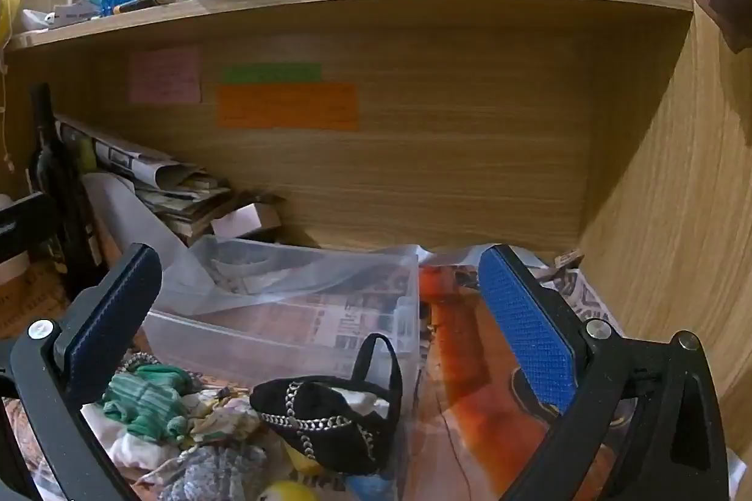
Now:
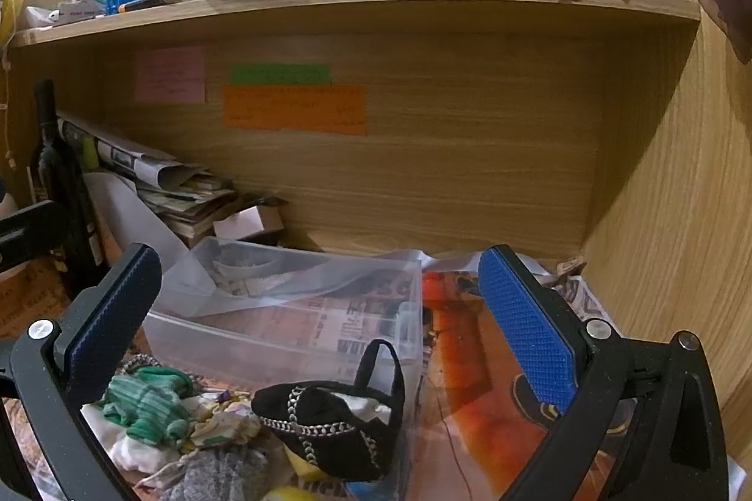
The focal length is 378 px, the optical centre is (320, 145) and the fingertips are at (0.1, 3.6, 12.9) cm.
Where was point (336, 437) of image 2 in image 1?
[334, 431]
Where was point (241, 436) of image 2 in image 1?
[240, 432]
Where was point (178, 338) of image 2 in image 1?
[177, 336]
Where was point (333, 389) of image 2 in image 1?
[330, 383]
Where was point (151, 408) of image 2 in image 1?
[151, 405]
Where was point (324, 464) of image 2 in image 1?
[322, 459]
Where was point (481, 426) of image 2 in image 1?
[479, 420]
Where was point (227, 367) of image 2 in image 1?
[225, 364]
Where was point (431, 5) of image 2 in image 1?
[421, 0]
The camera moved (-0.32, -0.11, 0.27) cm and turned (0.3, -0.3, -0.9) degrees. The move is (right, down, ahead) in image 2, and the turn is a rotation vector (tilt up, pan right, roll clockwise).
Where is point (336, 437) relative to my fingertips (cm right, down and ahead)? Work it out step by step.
Match in image 1: (334, 431)
Lens distortion: too large to triangulate
Estimated depth ≈ 16.3 cm
Right of the camera ≈ 0.9 cm
Down from the camera ≈ 16.2 cm
From the fingertips = (right, down, depth) − fingertips = (0.9, 16.2, 16.3) − (0.1, 3.6, 12.9) = (0.8, 12.6, 3.4) cm
Is that point where the fingertips would close? no
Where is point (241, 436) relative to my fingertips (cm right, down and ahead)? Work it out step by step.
Match in image 1: (240, 432)
Lens distortion: too large to triangulate
Estimated depth ≈ 20.0 cm
Right of the camera ≈ -5.5 cm
Down from the camera ≈ 20.2 cm
From the fingertips = (right, down, depth) − fingertips = (-5.5, 20.2, 20.0) − (0.1, 3.6, 12.9) = (-5.6, 16.6, 7.1) cm
Is that point where the fingertips would close? no
